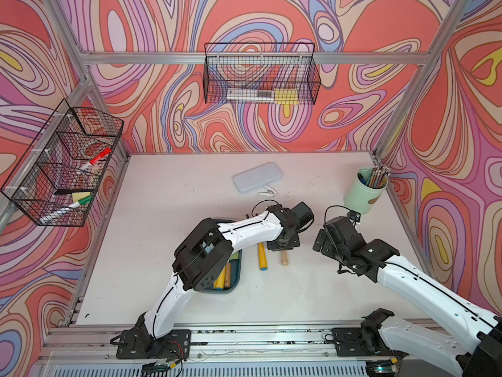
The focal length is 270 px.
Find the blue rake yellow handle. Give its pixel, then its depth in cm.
(263, 266), 87.7 cm
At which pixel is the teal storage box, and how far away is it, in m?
(235, 269), 0.880 m
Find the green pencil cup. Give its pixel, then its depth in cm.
(361, 197), 94.7 cm
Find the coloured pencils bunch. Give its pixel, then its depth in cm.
(378, 178), 92.5 cm
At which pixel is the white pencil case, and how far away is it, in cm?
(253, 178), 112.4 cm
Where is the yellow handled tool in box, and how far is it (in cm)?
(220, 283), 81.7 cm
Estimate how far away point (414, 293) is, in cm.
49.2
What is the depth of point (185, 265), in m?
0.552
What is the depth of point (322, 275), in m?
0.876
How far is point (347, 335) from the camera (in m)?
0.760
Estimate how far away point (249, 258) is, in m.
0.919
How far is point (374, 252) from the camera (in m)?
0.572
